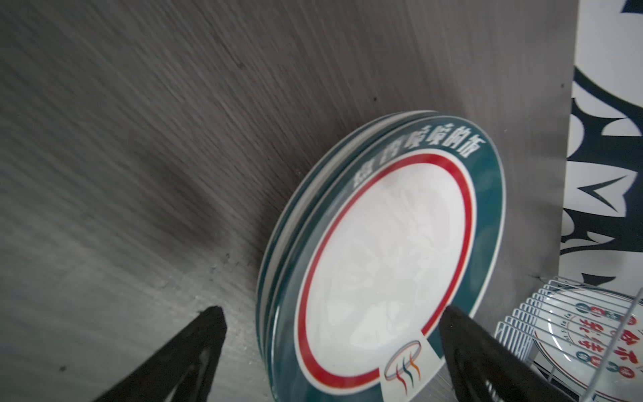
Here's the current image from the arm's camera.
[INFO] pixel 300,101 depth (from camera): 118mm.
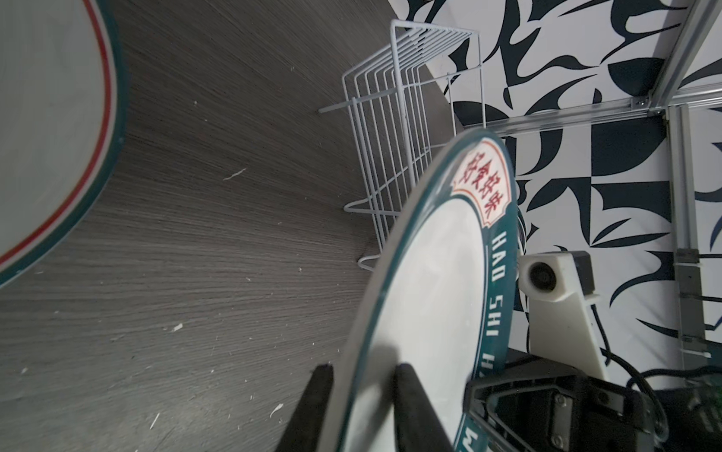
[INFO] pixel 654,222 depth (from camera): 644mm.
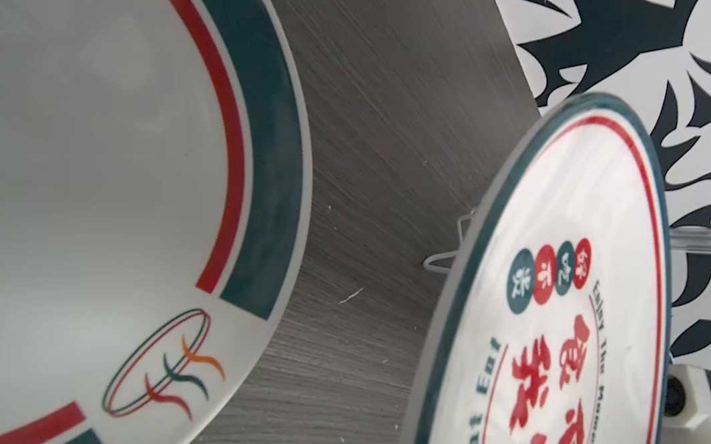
[INFO] pixel 530,236 depth (from camera): 112mm.
